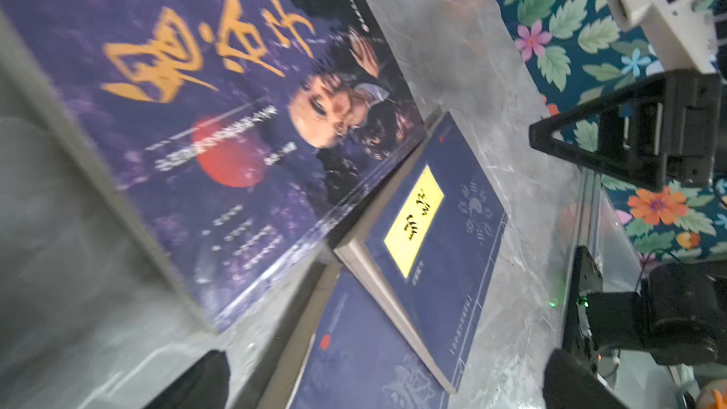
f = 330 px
If the cover at (223, 72) were shoved to the right across the picture, would it head toward the edge or the middle?
a) the middle
b) the edge
a)
After spinning the image a full circle, would the cover at (223, 72) lie right or left of centre?
a) left
b) right
a)
